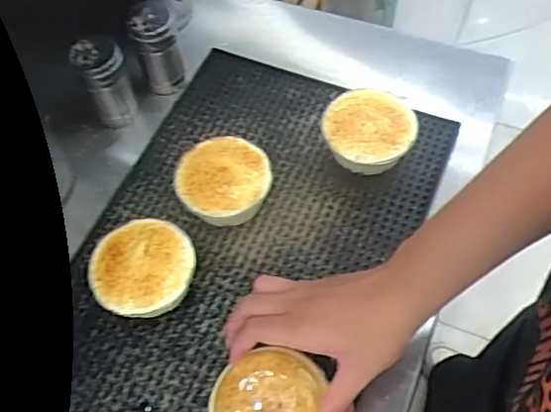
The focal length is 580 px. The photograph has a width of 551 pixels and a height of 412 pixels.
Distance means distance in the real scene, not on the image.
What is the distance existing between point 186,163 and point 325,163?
0.479ft

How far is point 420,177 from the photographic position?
582 millimetres

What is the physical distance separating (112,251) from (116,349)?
8.9 centimetres

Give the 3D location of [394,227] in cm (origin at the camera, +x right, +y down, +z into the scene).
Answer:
(11.5, 2.0, 55.7)

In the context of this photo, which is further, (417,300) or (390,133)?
(390,133)

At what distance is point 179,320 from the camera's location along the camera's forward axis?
52.9cm

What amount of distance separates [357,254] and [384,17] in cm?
121.2

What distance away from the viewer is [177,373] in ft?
1.66

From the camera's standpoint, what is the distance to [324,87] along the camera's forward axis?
65.1cm

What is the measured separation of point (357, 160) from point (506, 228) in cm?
19.4

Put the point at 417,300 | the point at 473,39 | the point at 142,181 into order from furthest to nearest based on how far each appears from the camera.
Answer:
the point at 473,39
the point at 142,181
the point at 417,300

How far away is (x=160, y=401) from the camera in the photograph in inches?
19.51

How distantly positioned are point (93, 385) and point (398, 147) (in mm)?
349

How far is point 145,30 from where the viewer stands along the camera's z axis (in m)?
0.59

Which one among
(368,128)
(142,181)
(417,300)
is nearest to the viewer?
(417,300)

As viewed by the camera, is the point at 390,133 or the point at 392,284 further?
the point at 390,133

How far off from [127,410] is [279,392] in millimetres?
147

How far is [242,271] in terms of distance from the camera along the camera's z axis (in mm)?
548

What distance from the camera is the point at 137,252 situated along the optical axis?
1.651ft

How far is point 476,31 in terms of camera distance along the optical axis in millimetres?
1832

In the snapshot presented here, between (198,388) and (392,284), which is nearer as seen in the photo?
(392,284)

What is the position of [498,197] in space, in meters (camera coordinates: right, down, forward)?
(0.144, -0.005, 0.374)

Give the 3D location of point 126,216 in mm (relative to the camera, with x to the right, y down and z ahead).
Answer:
(-151, 11, 585)
